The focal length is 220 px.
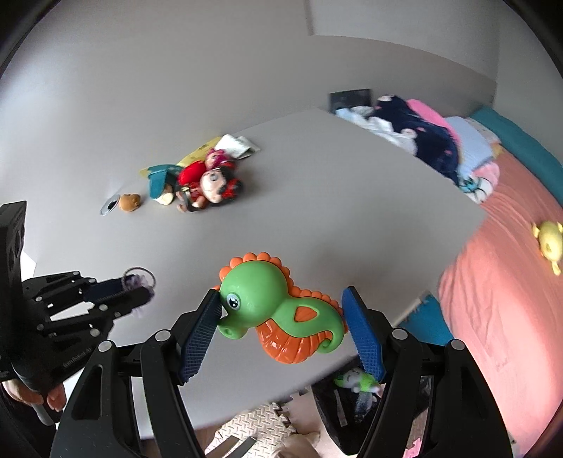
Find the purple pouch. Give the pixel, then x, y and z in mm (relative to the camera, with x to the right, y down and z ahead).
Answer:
[139, 279], at (-130, 39, 166)

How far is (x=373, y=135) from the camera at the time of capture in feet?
1.258

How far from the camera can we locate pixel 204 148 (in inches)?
15.76

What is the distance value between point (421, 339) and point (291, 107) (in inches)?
40.09

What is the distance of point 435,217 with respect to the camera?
23.9 centimetres

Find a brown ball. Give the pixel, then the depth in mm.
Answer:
(128, 202), 324 mm

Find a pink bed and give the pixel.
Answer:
(510,282)

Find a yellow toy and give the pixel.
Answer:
[549, 242]

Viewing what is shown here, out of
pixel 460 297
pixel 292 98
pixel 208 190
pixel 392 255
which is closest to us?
pixel 392 255

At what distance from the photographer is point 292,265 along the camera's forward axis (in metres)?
0.230

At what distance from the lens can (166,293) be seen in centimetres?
22.7

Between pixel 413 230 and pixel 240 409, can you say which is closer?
pixel 240 409

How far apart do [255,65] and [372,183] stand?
1.191 feet

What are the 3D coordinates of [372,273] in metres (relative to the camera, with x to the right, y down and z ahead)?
(0.095, 0.037, 0.210)

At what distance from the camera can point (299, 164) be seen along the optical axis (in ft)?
1.121

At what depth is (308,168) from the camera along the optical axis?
33.3cm

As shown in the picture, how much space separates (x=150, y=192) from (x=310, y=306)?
1.059 feet

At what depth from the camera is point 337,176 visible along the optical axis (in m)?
0.312

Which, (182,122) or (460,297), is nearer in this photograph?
(182,122)

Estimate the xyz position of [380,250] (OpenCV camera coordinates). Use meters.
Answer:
(0.111, 0.014, 0.225)

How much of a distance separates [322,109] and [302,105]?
0.068 m

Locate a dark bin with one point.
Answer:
[352, 404]
